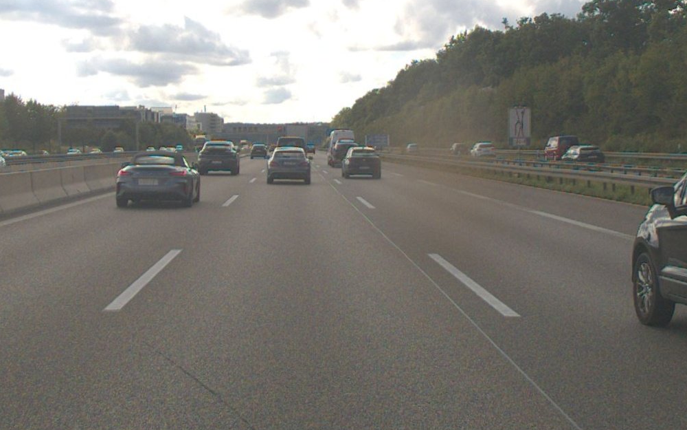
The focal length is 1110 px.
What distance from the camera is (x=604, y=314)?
34.4 feet

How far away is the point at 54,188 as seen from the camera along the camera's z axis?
29.5 metres

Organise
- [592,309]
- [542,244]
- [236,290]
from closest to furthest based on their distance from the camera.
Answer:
1. [592,309]
2. [236,290]
3. [542,244]

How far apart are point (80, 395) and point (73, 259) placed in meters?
8.39

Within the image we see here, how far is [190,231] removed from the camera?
1969 centimetres

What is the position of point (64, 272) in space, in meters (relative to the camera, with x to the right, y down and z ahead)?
(-3.38, 0.66, 13.45)

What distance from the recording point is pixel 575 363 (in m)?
8.08

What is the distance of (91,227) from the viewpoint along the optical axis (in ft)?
67.2

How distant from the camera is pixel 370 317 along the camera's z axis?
33.3ft

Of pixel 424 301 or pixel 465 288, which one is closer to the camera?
pixel 424 301

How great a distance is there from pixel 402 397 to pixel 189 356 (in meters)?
1.93

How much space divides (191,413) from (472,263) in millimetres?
8836

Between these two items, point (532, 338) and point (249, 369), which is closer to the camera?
point (249, 369)

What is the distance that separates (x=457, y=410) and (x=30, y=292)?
634cm

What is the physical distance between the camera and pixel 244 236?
743 inches

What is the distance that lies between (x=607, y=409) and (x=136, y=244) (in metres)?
11.5

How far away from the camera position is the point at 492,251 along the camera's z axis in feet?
54.8

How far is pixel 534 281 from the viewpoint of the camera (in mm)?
12965

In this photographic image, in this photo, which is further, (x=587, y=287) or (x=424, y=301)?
(x=587, y=287)

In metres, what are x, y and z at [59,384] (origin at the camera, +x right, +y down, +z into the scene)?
(-1.80, 1.02, 7.08)

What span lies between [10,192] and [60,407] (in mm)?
19308

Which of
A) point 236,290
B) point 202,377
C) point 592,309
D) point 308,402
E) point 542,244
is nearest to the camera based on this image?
point 308,402

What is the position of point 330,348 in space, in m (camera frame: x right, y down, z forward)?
(-0.10, 0.96, 8.53)
